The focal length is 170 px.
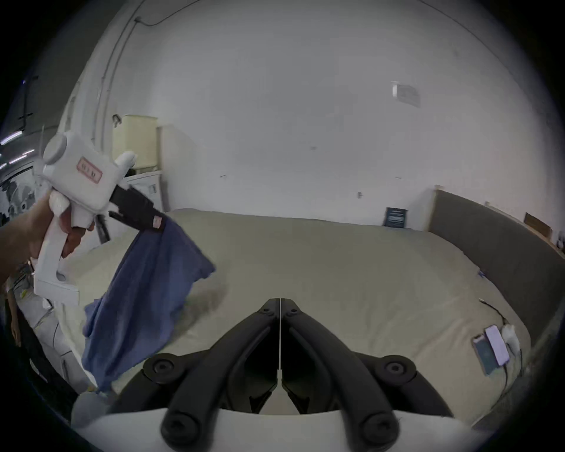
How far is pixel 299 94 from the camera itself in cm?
88.3

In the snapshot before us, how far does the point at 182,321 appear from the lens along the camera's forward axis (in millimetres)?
317

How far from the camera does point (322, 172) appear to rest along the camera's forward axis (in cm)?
104.4

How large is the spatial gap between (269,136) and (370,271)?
99.6 centimetres

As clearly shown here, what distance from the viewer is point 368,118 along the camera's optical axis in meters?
0.854

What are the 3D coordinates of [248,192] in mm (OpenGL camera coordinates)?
(-249, 245, -1191)

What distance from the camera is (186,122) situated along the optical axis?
107.5cm

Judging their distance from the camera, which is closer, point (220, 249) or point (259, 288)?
point (259, 288)

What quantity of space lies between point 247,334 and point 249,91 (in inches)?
52.90

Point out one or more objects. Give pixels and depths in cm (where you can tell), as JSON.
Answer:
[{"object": "wide bed", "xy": [305, 259], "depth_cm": 62.4}, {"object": "blue shirt", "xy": [146, 293]}, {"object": "padded headboard", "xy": [489, 244]}]

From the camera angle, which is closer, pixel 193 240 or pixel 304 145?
pixel 193 240

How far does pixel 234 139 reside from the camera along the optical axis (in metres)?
1.071

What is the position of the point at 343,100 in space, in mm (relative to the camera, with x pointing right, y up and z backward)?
(400, 824, -843)

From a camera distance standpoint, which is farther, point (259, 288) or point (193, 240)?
point (193, 240)

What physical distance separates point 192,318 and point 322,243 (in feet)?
2.007

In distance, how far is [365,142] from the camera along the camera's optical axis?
3.015 ft

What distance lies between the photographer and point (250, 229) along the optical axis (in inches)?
36.06

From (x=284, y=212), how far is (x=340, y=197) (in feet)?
1.331
